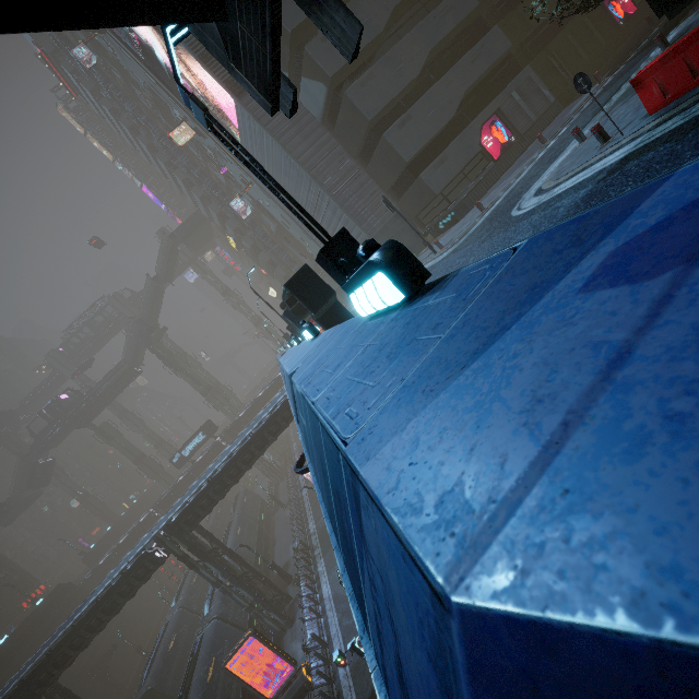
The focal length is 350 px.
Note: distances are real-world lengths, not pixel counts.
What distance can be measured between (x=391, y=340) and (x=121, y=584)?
30.1 metres

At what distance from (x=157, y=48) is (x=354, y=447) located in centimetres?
4472

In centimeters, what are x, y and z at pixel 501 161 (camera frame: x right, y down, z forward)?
(914, -1130, 2097)

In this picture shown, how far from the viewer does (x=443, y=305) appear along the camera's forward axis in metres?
1.74

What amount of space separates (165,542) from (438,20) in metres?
36.9

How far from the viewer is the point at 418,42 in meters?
20.0

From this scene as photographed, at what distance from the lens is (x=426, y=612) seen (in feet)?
2.12

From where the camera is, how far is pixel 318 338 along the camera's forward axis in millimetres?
7582

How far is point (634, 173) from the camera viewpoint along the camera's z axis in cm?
646

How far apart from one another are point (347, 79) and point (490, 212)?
12955mm

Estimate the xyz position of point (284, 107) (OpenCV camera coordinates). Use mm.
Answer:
(-860, -3201, 4625)

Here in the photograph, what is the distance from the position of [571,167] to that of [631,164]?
3.57 m

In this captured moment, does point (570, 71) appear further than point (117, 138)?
No

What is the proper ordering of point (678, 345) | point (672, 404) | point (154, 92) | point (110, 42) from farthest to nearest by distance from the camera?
point (154, 92)
point (110, 42)
point (678, 345)
point (672, 404)

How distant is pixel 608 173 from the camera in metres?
7.48

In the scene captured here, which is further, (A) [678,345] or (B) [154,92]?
(B) [154,92]

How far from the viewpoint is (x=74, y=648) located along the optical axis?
22266 mm

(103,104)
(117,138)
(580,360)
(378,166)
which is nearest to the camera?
(580,360)

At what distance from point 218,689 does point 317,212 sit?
31031 millimetres

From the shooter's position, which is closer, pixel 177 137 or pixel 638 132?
pixel 638 132

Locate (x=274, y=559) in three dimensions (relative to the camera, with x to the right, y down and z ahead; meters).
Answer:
(-7.72, 21.69, 36.06)

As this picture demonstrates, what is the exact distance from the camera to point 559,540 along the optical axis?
1.50 ft

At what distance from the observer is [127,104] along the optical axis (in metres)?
40.2
